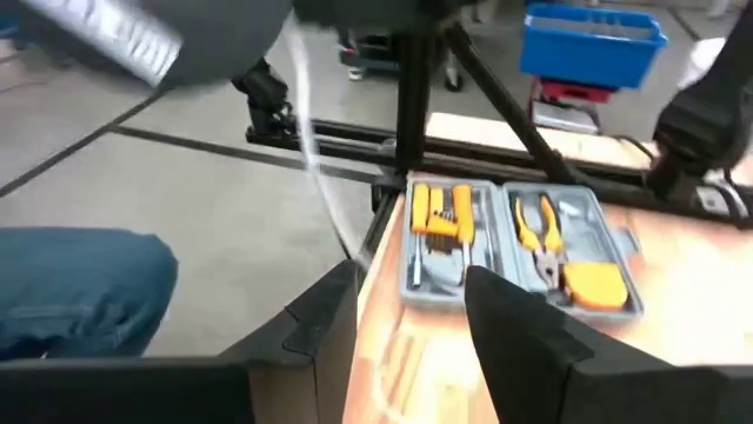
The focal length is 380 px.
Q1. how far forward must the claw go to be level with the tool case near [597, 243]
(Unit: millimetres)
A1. approx. 316 millimetres

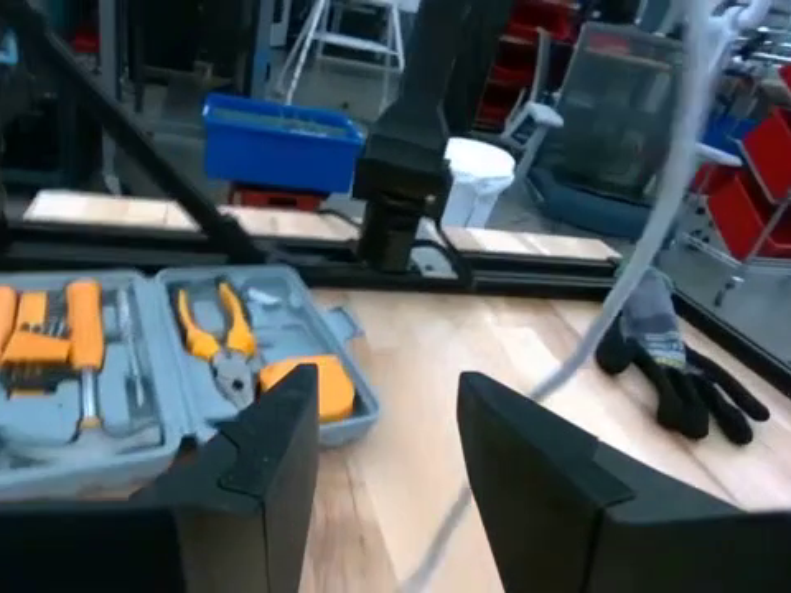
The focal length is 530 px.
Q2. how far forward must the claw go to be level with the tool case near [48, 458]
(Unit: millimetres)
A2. approx. 132 millimetres

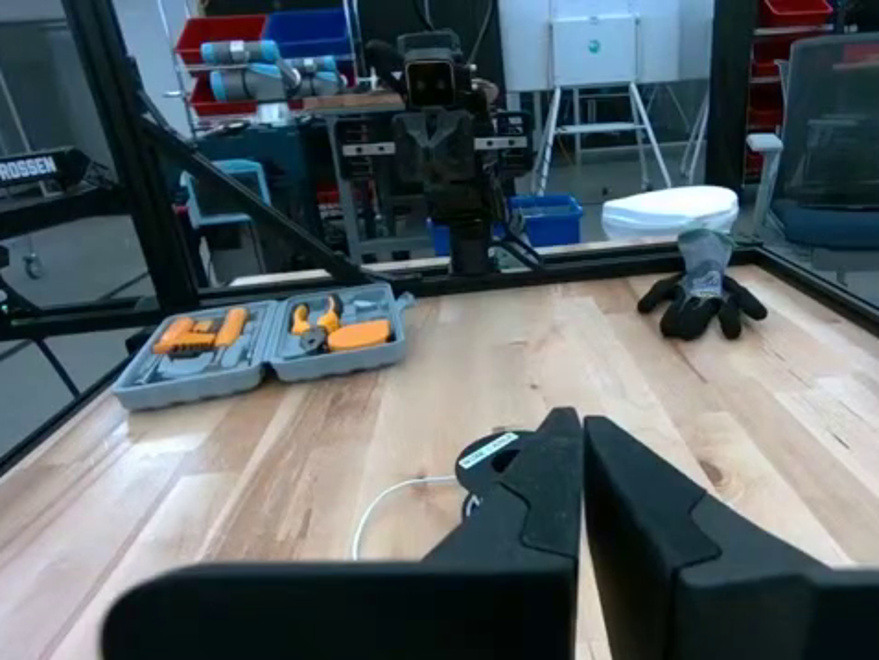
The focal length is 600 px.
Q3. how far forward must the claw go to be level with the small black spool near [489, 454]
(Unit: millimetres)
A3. approx. 207 millimetres

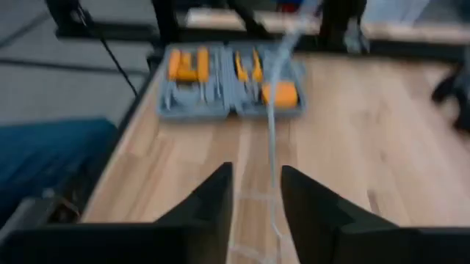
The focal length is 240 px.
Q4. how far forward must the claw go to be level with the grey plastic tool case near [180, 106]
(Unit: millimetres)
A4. approx. 286 millimetres

